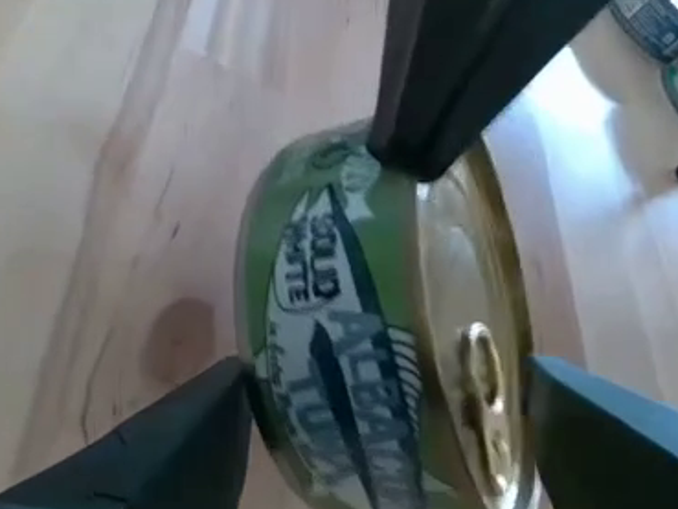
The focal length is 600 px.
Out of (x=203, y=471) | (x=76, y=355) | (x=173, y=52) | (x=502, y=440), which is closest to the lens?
(x=203, y=471)

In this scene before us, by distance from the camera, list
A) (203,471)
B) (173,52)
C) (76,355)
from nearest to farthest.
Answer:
(203,471) < (76,355) < (173,52)

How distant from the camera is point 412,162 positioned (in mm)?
88

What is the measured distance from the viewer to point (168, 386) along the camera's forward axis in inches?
5.71

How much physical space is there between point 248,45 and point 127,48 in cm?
4.8

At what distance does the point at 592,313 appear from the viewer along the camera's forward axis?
0.247 metres

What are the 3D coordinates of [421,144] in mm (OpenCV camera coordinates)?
(12, -16, 86)

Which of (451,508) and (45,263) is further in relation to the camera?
(45,263)

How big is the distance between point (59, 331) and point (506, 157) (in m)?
0.205

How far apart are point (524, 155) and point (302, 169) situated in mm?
210

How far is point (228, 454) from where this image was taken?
8.6 cm

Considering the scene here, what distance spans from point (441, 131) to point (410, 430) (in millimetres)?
43

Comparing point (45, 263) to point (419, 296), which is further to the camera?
point (45, 263)

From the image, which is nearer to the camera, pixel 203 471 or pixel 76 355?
pixel 203 471

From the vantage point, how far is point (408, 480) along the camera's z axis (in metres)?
0.087

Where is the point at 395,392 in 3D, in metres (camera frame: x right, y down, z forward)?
(0.008, 0.019, 0.083)

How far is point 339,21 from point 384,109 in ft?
0.625

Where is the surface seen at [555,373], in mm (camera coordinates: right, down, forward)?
(34, 19, 94)

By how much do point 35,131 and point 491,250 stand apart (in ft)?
0.406

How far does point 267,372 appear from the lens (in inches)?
3.63

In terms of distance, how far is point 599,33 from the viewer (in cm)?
41.6

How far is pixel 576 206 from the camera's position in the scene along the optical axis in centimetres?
28.3

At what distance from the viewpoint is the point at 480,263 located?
0.123 meters
